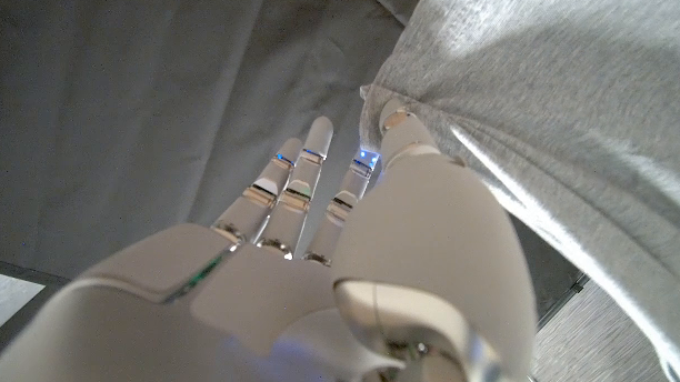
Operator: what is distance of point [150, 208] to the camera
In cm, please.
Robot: I'd estimate 47.9cm.
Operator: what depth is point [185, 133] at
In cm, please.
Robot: Somewhere near 44.1cm.
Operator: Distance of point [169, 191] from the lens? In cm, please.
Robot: 47.4cm, roughly.
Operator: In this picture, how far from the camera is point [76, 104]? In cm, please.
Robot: Roughly 40.0cm from the viewpoint.
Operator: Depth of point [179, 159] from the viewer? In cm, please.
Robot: It's 45.5cm away.
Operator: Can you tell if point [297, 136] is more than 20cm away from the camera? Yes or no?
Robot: Yes
